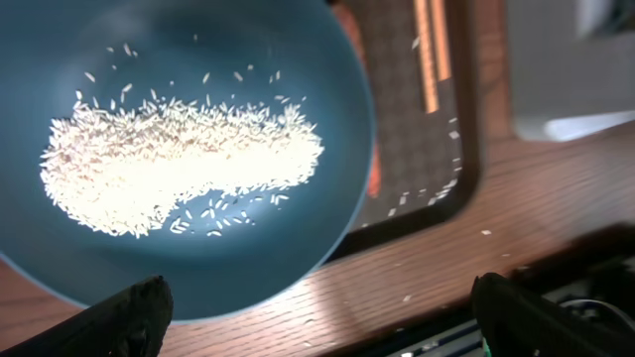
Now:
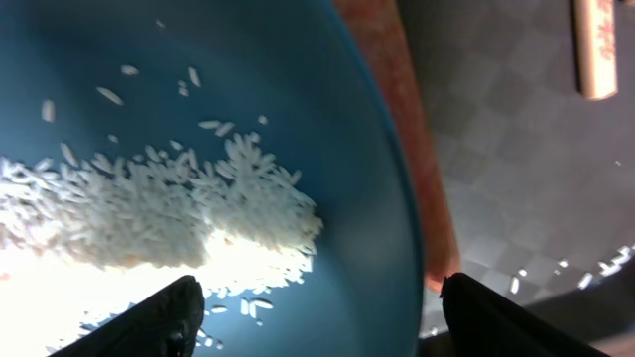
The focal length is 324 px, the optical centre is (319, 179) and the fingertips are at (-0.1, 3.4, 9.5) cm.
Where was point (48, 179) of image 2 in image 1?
[192, 111]
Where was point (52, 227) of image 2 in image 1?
[191, 134]
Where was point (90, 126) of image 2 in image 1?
[224, 88]
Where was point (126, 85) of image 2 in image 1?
[245, 73]
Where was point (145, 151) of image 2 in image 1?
[246, 104]
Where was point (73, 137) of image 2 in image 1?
[214, 92]
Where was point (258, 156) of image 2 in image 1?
[297, 115]
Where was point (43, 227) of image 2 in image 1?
[186, 133]
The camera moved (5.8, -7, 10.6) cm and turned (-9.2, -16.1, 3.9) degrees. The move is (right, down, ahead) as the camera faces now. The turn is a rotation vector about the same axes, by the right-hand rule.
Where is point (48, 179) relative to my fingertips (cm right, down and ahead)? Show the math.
Same point in image 1: (192, 111)
Lens distortion: small
Without the rotation = (192, 111) rotated by (9.2, 16.1, -3.9) degrees = (280, 67)
Shift in x = 280 - 48 = 232 px
Pixels from centre = 280 - 319 = -39 px
Depth = (focal length * move right - pixels from centre * move ahead) / shift = (324 * 5.8 - (-39) * 10.6) / 232 = (1879.2 - (-413.4)) / 232 = 2292.6 / 232 = 9.9 cm
Right of the camera = (x - centre x) * depth / focal length = (48 - 319) * 9.9 / 324 = -8.3 cm
Down from the camera = (y - centre y) * depth / focal length = (179 - 179) * 9.9 / 324 = 0.0 cm
Offset = (right, down, depth) - fingertips = (-8.3, 0.0, 9.9) - (-0.1, 3.4, 9.5) = (-8.2, -3.4, 0.4) cm
Is that point where the fingertips would close? no
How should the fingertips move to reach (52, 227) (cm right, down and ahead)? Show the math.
Same point in image 1: (191, 134)
Lens distortion: small
Without the rotation = (191, 134) rotated by (9.2, 16.1, -3.9) degrees = (281, 90)
Shift in x = 281 - 52 = 229 px
Pixels from centre = 281 - 319 = -38 px
Depth = (focal length * move right - pixels from centre * move ahead) / shift = (324 * 5.8 - (-38) * 10.6) / 229 = (1879.2 - (-402.8)) / 229 = 2282 / 229 = 10.0 cm
Right of the camera ~ -8.4 cm
Down from the camera ~ 1.5 cm
Offset = (right, down, depth) - fingertips = (-8.4, 1.5, 10.0) - (-0.1, 3.4, 9.5) = (-8.3, -1.9, 0.5) cm
Is that point where the fingertips would close? no
